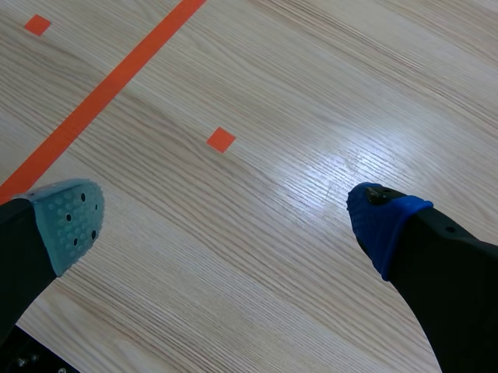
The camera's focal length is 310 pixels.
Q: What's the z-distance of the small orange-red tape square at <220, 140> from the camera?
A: Maybe 28.4 cm.
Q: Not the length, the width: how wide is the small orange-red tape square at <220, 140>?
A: Roughly 1.9 cm.
